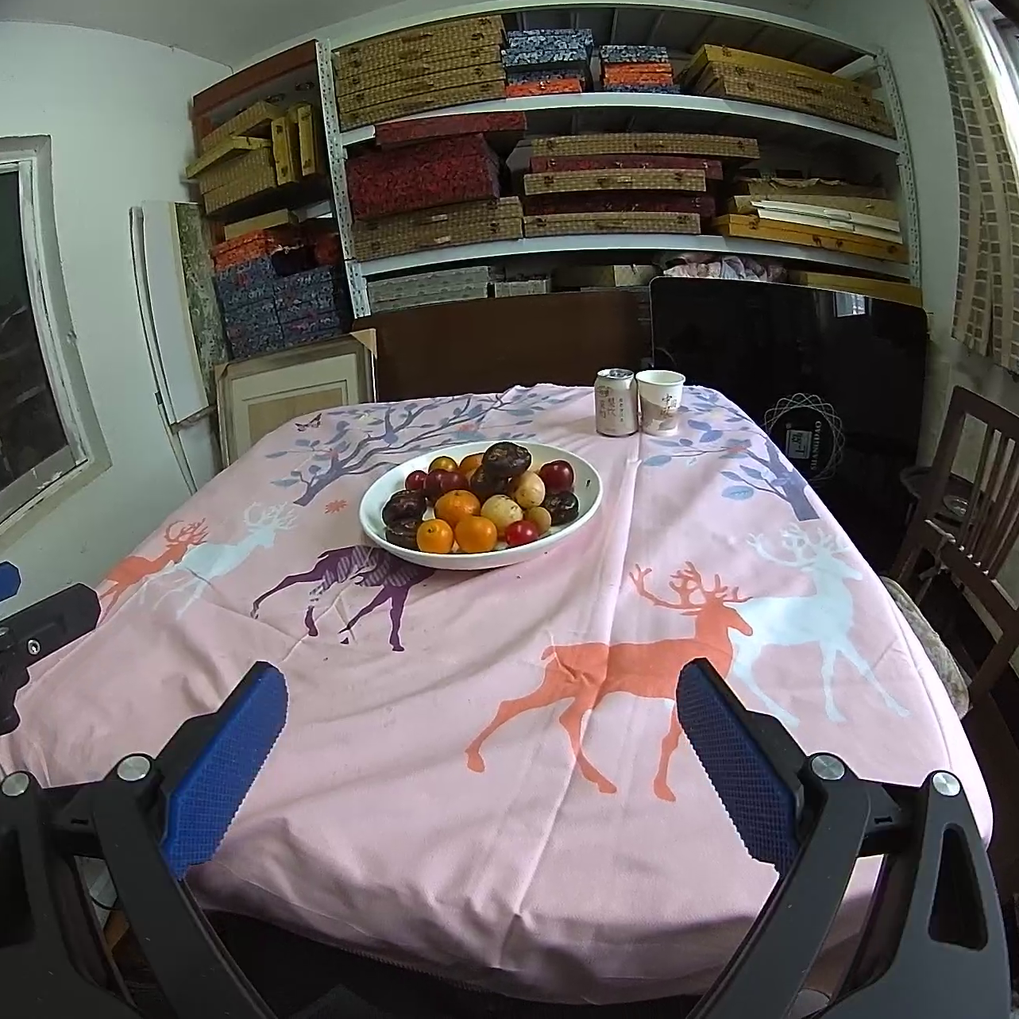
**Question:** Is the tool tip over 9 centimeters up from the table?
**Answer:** Yes

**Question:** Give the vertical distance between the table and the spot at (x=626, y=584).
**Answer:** 0.0 centimeters

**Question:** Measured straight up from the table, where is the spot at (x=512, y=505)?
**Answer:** 4.3 centimeters

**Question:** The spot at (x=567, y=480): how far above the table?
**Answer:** 3.2 centimeters

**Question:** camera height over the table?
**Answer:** 25.0 centimeters

